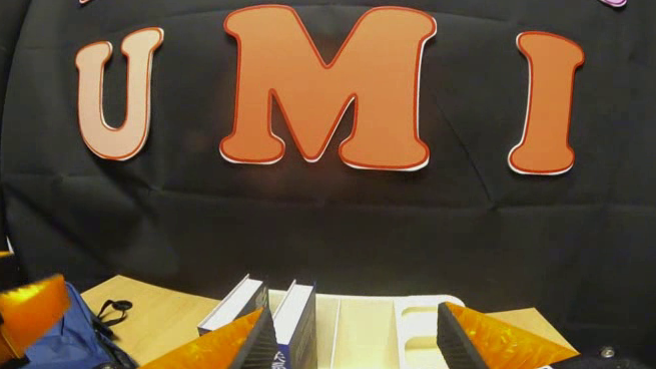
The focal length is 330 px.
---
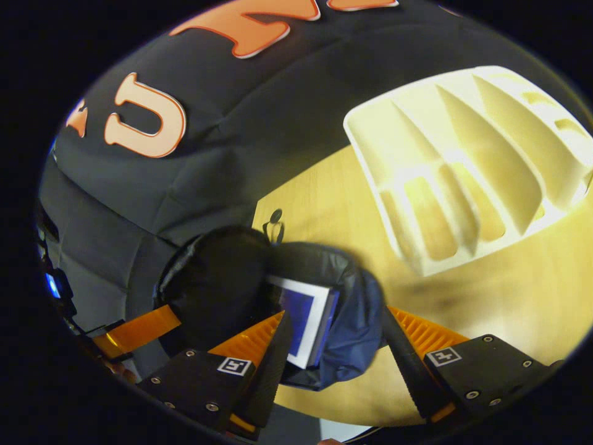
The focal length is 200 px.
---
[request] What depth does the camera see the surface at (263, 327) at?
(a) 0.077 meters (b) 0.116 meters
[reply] b
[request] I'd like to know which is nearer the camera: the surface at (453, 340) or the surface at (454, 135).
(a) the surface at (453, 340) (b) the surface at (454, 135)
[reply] a
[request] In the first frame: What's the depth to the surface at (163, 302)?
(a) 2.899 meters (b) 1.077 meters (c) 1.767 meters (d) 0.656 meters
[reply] d
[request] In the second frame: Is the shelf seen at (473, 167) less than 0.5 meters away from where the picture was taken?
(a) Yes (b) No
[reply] a
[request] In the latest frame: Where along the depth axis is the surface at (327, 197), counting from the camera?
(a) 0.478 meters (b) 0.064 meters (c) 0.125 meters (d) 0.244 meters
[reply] a
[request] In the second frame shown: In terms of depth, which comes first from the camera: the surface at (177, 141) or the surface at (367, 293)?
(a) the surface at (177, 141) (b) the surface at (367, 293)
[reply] b
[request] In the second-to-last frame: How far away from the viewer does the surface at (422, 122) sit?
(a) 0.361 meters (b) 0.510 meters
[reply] b
